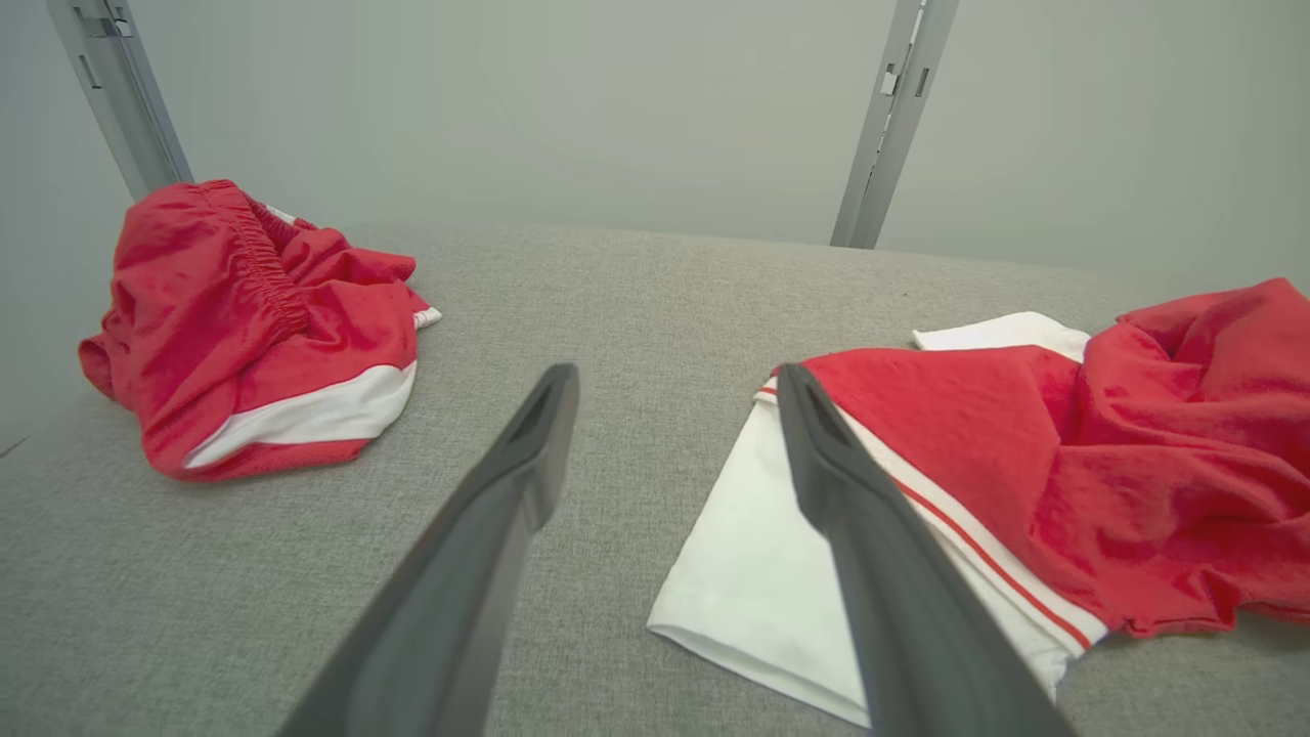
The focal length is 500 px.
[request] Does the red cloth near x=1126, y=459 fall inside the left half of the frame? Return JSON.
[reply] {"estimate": "no"}
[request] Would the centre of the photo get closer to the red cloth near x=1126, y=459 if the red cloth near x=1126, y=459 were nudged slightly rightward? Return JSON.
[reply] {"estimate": "no"}
